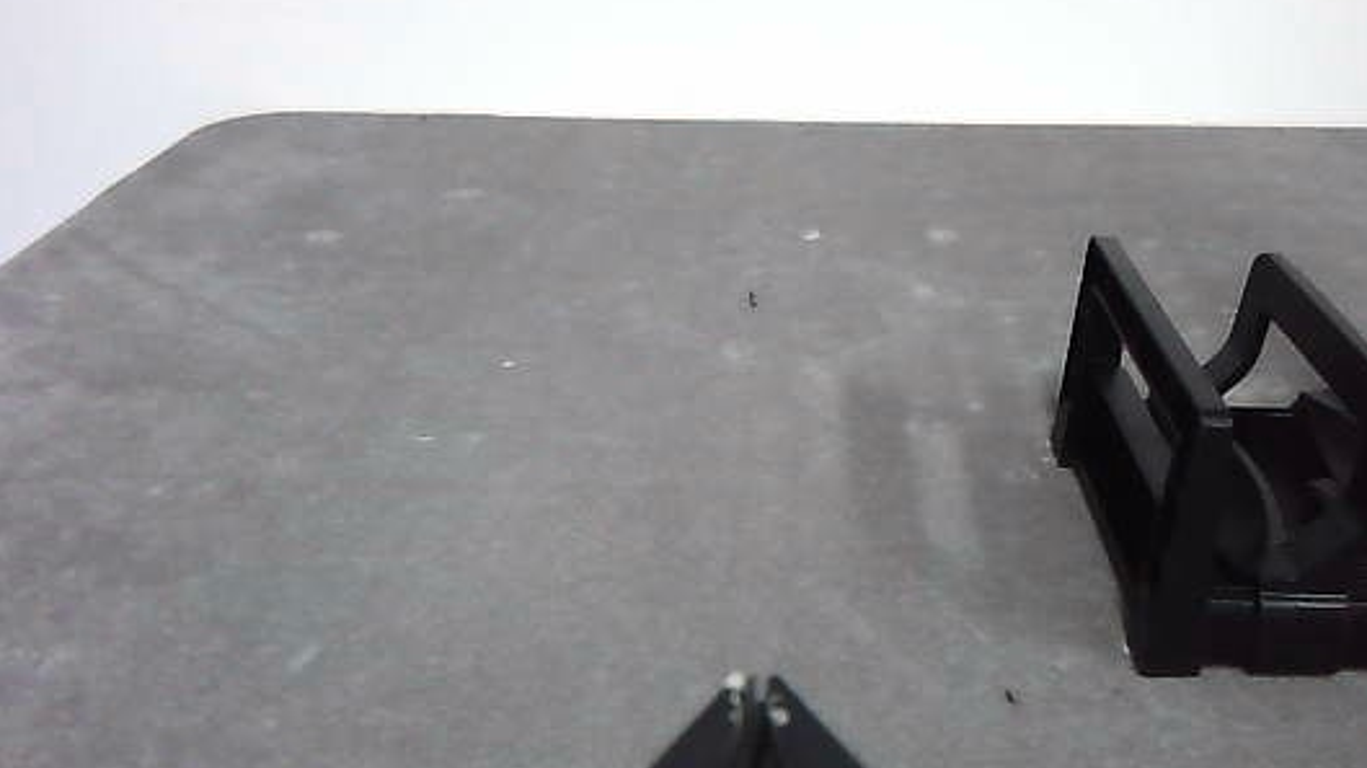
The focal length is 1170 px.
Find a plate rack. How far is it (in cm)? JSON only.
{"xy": [1306, 479], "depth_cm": 37.3}
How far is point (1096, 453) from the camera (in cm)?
37.0
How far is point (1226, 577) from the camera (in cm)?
31.4
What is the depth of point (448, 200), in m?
0.608
